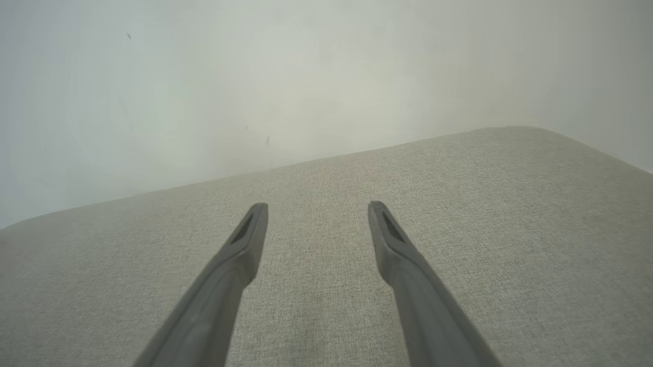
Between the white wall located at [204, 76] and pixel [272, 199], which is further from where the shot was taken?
white wall located at [204, 76]
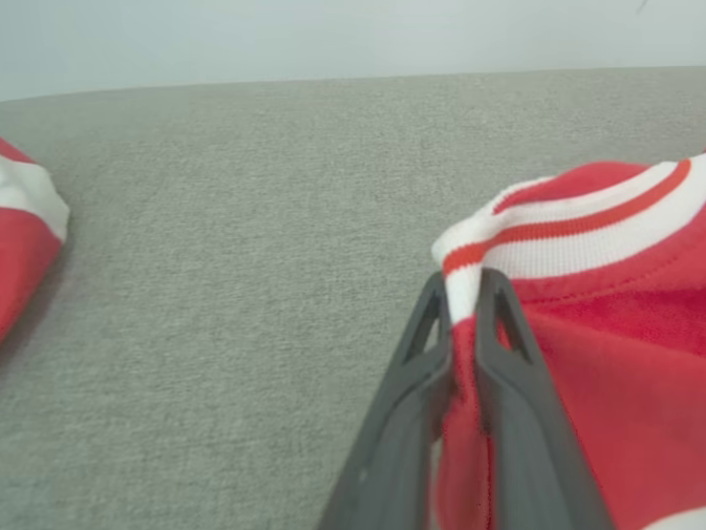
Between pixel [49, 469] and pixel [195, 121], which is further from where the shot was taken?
pixel [195, 121]
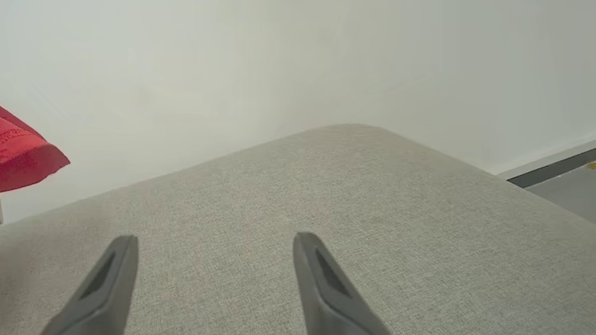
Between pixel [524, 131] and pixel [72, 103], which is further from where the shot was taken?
pixel [524, 131]
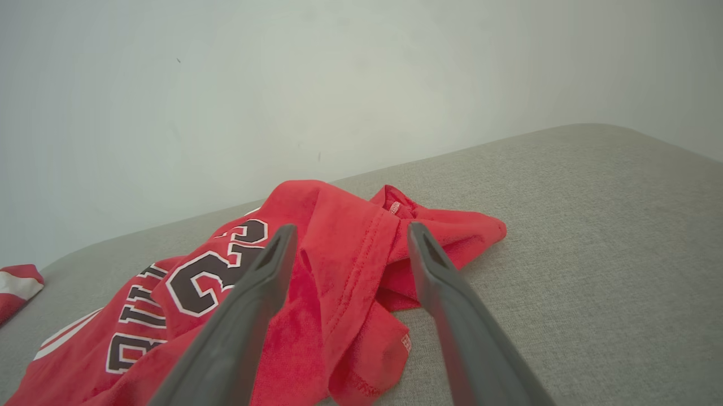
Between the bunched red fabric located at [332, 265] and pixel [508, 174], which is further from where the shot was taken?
pixel [508, 174]
